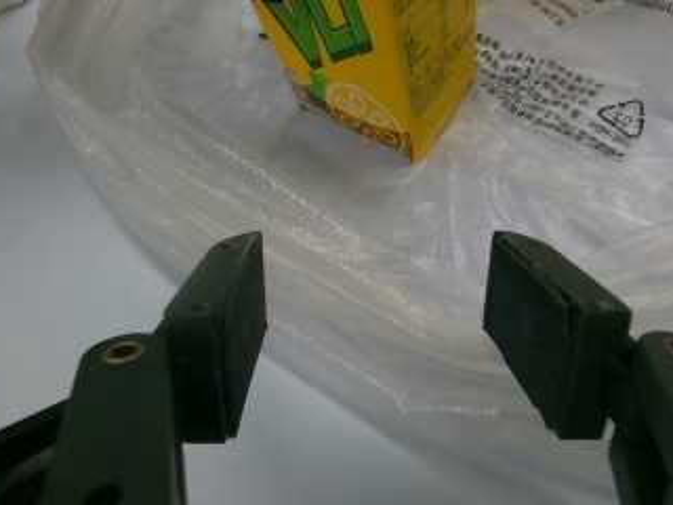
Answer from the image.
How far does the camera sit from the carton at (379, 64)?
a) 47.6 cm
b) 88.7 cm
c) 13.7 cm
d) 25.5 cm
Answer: c) 13.7 cm
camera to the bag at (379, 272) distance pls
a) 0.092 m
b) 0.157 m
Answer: b) 0.157 m
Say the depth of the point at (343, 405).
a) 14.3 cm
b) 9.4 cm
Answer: a) 14.3 cm
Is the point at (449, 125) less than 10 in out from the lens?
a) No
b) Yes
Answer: b) Yes
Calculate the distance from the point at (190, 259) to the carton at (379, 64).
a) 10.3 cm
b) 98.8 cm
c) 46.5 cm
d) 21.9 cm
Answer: a) 10.3 cm
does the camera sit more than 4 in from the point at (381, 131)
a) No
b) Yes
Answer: b) Yes
